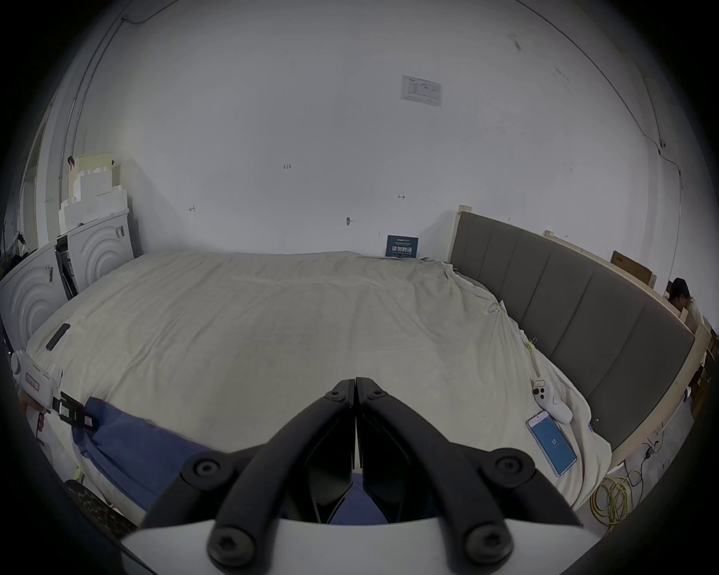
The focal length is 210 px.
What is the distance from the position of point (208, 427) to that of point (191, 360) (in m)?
0.18

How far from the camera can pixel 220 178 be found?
3.054ft

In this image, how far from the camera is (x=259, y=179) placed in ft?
3.16

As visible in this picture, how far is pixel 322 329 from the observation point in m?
0.53

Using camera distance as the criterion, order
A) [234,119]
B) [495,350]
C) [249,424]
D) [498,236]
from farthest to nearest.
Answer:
[234,119], [498,236], [495,350], [249,424]

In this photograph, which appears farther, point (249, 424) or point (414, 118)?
point (414, 118)

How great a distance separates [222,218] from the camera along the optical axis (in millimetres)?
1034

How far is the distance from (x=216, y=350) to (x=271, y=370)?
0.16m

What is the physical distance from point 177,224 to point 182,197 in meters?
0.18

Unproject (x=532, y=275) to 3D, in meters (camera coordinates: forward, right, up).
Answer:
(0.505, 0.521, 0.039)

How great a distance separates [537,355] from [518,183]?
1164 millimetres

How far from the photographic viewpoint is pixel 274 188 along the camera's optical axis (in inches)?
39.21

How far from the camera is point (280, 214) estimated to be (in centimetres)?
105.9

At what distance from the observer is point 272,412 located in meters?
0.31

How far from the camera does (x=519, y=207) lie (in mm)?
1074

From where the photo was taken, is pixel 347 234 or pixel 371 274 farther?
pixel 347 234

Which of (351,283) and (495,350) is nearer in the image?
(495,350)

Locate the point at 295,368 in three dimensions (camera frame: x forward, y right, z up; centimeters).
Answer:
(40.6, -13.2, -16.6)

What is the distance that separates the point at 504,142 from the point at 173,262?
201.2 cm

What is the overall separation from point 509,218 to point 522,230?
0.73 meters

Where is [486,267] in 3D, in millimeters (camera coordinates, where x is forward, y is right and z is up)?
(750, 505, 81)

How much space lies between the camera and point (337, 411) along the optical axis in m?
0.07

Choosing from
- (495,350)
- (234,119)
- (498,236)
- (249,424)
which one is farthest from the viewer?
(234,119)
